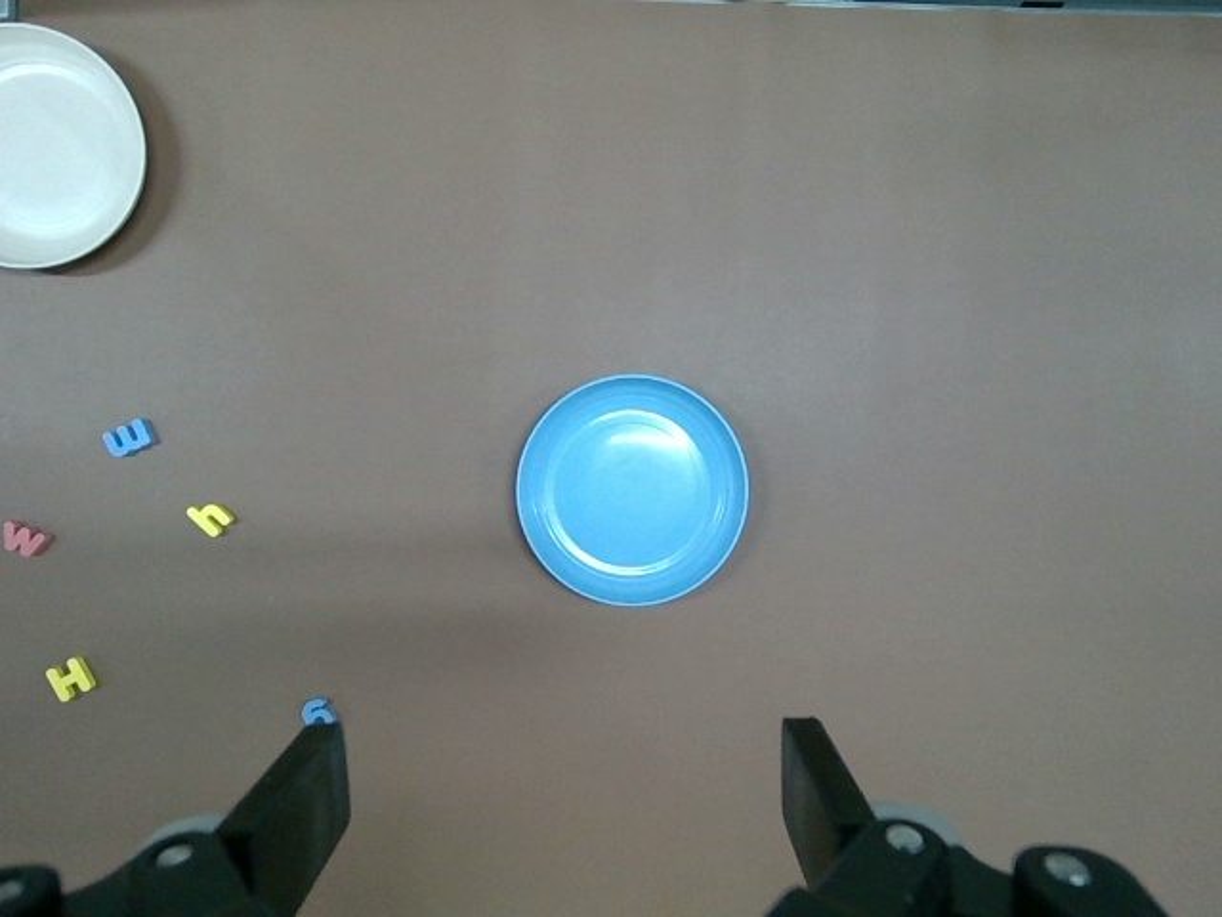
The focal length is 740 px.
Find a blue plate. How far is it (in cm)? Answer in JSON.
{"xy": [634, 467], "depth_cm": 64.5}
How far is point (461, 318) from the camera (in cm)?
64.3
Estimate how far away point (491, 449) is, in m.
0.65
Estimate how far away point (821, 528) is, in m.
0.66
